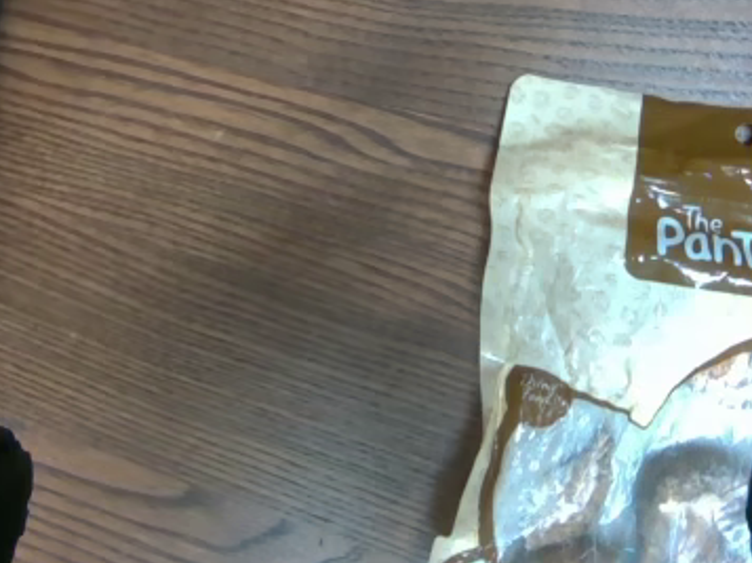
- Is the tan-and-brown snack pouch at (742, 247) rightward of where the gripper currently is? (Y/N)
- Y
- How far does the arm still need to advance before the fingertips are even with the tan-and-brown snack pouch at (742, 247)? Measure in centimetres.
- 11.4 cm
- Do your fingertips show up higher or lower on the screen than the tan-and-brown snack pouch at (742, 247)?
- lower
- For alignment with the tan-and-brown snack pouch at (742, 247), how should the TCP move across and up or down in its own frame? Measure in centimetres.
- 11.2 cm to the right and 2.6 cm down
